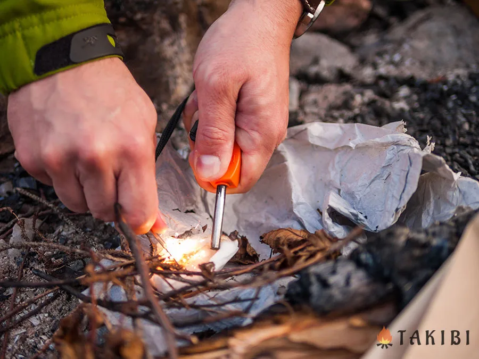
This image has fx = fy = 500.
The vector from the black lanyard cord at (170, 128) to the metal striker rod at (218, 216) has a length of 7.8 centimeters.
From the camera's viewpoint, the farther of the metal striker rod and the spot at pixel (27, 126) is the metal striker rod.
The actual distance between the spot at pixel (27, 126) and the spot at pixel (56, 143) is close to 2.7 centimeters.
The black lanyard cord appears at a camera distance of 37.1 centimeters.
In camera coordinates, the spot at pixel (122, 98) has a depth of 29.0 centimeters.
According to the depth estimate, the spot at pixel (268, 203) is 39.7 centimeters from the camera.
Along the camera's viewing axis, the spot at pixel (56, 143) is 27.6 centimeters out.
